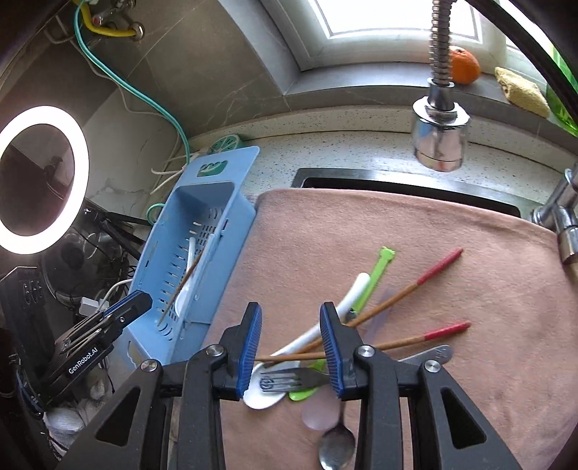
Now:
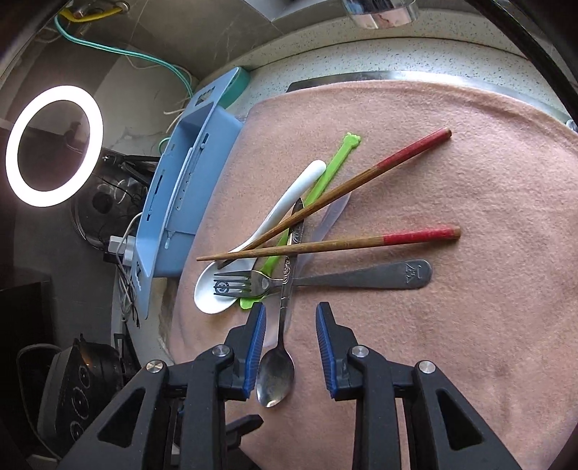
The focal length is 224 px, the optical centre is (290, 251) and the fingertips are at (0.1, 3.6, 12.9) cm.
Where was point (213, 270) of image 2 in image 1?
[260, 370]
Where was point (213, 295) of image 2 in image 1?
[261, 392]
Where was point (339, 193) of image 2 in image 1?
[387, 305]
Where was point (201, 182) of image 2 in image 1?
[218, 271]
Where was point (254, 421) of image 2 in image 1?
out of view
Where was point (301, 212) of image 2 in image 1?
[357, 321]
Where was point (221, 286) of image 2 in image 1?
[266, 382]
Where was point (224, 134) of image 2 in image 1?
[241, 220]
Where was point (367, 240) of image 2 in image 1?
[414, 340]
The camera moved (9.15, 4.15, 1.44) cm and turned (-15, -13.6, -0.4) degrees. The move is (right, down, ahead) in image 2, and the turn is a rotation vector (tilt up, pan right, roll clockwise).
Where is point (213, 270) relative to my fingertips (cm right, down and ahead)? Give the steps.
Match in image 1: (260, 370)
Lens distortion: significant, but it mostly cancels in the depth
With the camera's turn undone = (260, 370) rotated by (15, 13.6, 0.4) degrees = (313, 302)
Parallax in x = 313 − 213 = 100 px
Pixels from centre = 313 − 290 = 23 px
Depth = (focal length × move right − pixels from centre × move ahead) ÷ parallax = (224 × 9.15 − 23 × 1.44) ÷ 100 = (2049.6 − 33.12) ÷ 100 = 2016.48 ÷ 100 = 20.2 cm
Right of the camera ≈ -7.2 cm
Down from the camera ≈ 1.9 cm
From the fingertips = (right, down, depth) − fingertips = (-7.2, 1.9, 20.2) − (0.1, 3.6, 12.9) = (-7.3, -1.7, 7.3) cm
Between the fingers? no
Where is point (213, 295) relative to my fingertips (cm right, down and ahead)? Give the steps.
Match in image 1: (261, 392)
Lens distortion: significant, but it mostly cancels in the depth
With the camera's turn undone = (261, 392) rotated by (15, 13.6, 0.4) degrees = (314, 320)
Parallax in x = 314 − 213 = 101 px
Pixels from centre = 314 − 290 = 24 px
Depth = (focal length × move right − pixels from centre × move ahead) ÷ parallax = (224 × 9.15 − 24 × 1.44) ÷ 101 = (2049.6 − 34.56) ÷ 101 = 2015.04 ÷ 101 = 20.0 cm
Right of the camera ≈ -7.3 cm
Down from the camera ≈ 4.2 cm
From the fingertips = (right, down, depth) − fingertips = (-7.3, 4.2, 20.0) − (0.1, 3.6, 12.9) = (-7.4, 0.6, 7.1) cm
Between the fingers? no
